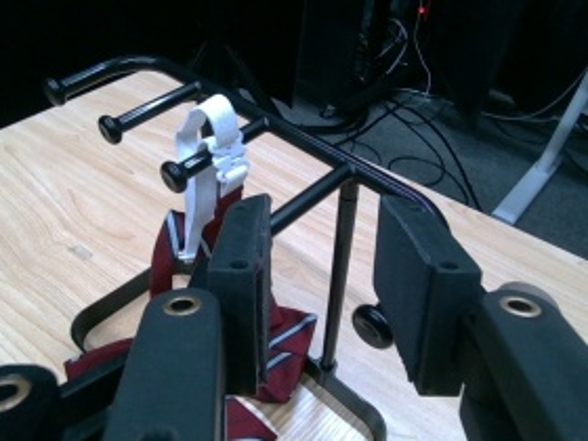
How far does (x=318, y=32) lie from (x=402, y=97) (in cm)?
51.1

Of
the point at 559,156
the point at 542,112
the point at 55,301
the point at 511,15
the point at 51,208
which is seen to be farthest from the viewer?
the point at 542,112

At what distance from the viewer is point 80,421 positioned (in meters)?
0.063

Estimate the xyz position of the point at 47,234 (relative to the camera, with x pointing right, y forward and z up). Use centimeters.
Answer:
(-21.7, 39.6, -1.2)

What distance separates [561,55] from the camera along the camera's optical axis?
5.429ft

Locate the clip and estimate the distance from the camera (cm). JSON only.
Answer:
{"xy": [225, 162], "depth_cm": 17.7}

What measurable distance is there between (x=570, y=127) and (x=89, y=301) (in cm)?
151.9

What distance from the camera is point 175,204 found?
43.2 cm

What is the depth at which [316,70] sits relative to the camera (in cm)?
166.6

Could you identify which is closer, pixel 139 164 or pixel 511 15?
pixel 139 164

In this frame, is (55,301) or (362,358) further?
(55,301)

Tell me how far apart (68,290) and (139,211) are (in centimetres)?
10.0

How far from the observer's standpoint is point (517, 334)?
64 millimetres

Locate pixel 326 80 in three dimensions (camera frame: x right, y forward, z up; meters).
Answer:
(0.119, 1.673, 0.513)

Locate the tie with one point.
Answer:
(284, 334)

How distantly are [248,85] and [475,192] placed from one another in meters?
0.836

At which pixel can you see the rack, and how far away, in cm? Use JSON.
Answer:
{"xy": [337, 164], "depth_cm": 17.2}

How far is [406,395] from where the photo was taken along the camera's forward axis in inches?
11.99

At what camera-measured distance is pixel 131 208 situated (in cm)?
42.5

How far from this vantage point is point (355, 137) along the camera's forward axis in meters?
1.692
